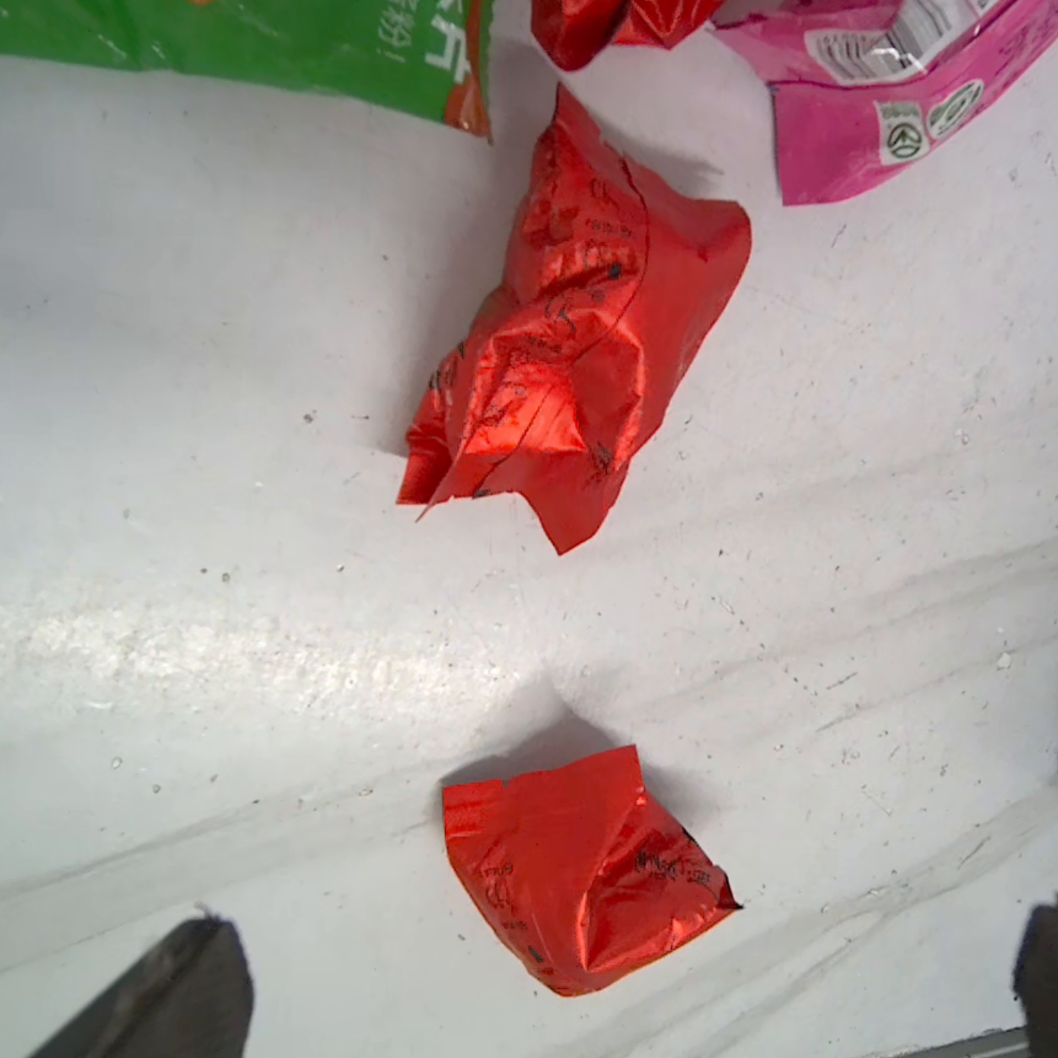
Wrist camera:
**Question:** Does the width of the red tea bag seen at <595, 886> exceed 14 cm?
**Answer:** No

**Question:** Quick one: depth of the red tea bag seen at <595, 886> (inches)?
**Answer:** 8.6 in

